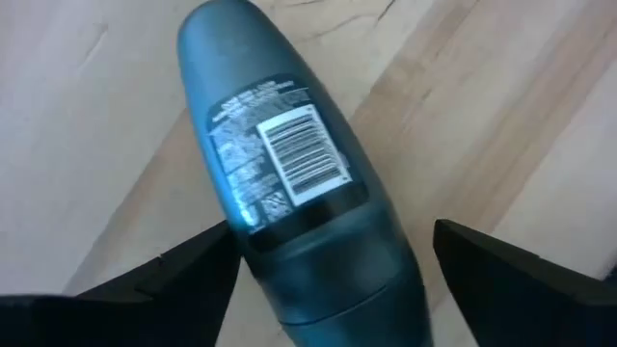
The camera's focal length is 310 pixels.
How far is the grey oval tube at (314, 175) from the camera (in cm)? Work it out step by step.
Physical span ≈ 3.6 cm
Edge pixels: (227, 219), (363, 151)
Span in the image = sqrt((363 - 227)^2 + (219 - 151)^2) = 152 px
Depth = focal length * physical span / span in the image = 310 * 3.6 / 152 = 7.3 cm
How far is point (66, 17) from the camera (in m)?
0.083
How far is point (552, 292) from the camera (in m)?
0.060
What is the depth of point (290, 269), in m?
0.068
